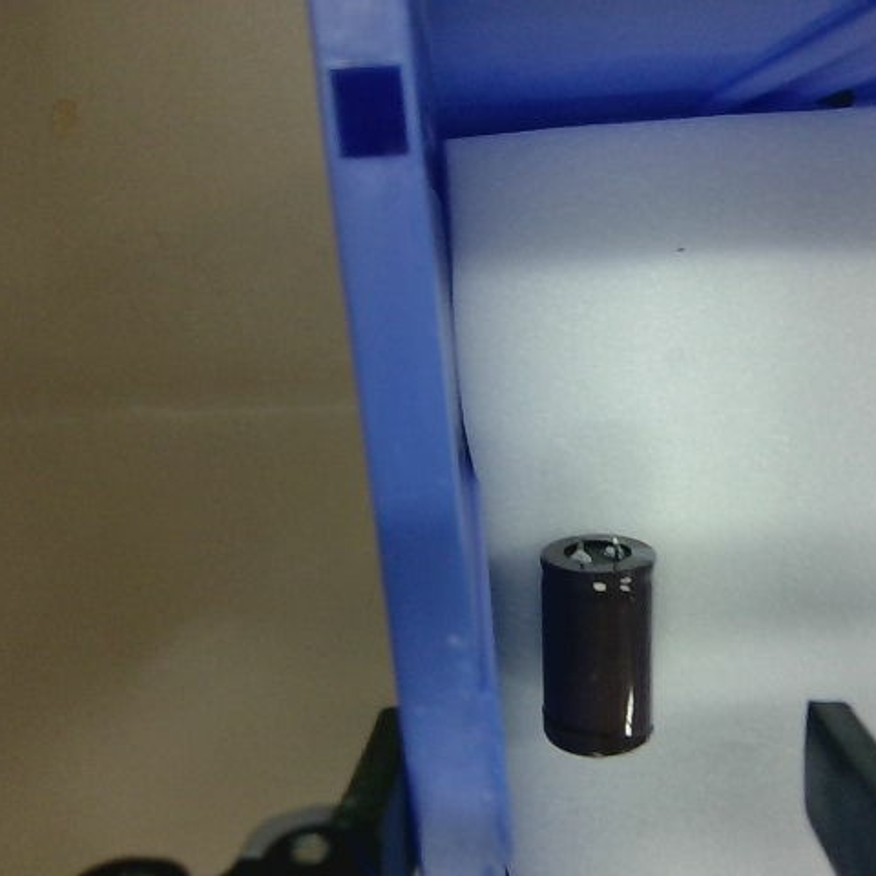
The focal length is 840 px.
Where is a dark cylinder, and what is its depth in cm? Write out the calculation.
Position in the image: (599, 641)
Edges: (598, 535), (598, 756)
Span in the image = 756 - 535 = 221 px
Physical span ≈ 5.9 cm
Depth = focal length · physical span / span in the image = 840 · 5.9 / 221 = 22.4 cm
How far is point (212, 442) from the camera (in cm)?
24.3
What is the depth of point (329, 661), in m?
0.26
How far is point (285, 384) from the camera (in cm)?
24.1
